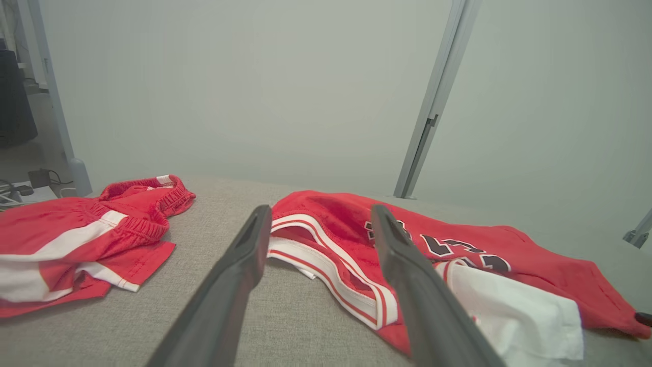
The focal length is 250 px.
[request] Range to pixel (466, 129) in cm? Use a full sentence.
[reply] The distance between the lens and pixel (466, 129) is 72.7 cm.
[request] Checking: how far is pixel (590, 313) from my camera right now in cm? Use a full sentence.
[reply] From where the picture was taken, pixel (590, 313) is about 24.2 cm away.
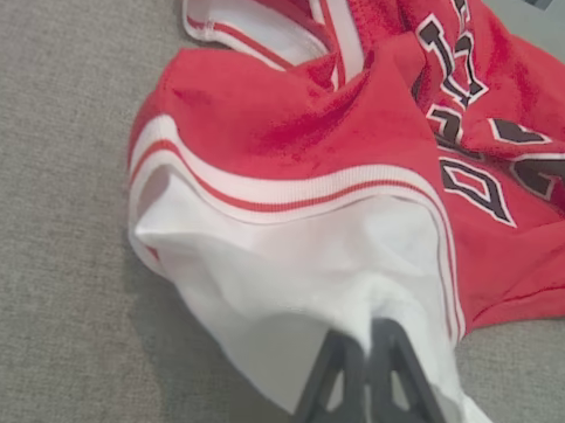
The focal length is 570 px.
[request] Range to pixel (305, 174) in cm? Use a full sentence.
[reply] The distance between the lens and pixel (305, 174) is 18.4 cm.
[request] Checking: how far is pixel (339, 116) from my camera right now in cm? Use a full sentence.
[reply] From where the picture was taken, pixel (339, 116) is about 20.5 cm away.
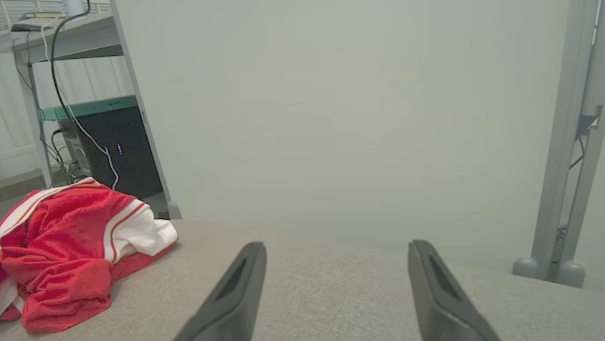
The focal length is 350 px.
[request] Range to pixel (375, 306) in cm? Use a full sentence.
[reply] The distance between the lens and pixel (375, 306) is 30.8 cm.
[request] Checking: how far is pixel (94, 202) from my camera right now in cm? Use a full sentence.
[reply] From where the picture was taken, pixel (94, 202) is about 41.5 cm away.
